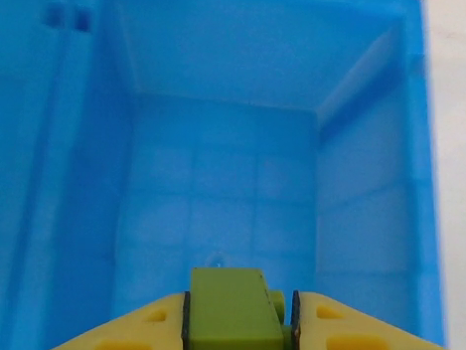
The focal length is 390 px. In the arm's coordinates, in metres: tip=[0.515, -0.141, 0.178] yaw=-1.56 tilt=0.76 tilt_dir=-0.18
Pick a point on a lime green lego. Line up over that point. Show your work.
Lime green lego: pixel (232, 315)
Spot straight below the gripper: (243, 317)
Error right in the picture: about -0.006 m
Error up in the picture: about 0.002 m
Picture right, in the arm's axes = (cos(yaw), sin(yaw)) = (cos(-1.56), sin(-1.56)) = (0.011, -1.000)
Picture up, in the arm's axes = (-sin(yaw), cos(yaw)) = (1.000, 0.011)
Move = error right * picture right + error up * picture up = -0.006 * (0.011, -1.000) + 0.002 * (1.000, 0.011) = (0.002, 0.006) m
Goal = tip + move = (0.515, -0.141) + (0.002, 0.006) = (0.517, -0.135) m
Distance to move = sqrt(0.002^2 + 0.006^2) = 0.006 m
Already lined up (within 0.02 m)? 0.006 < 0.02, so yes
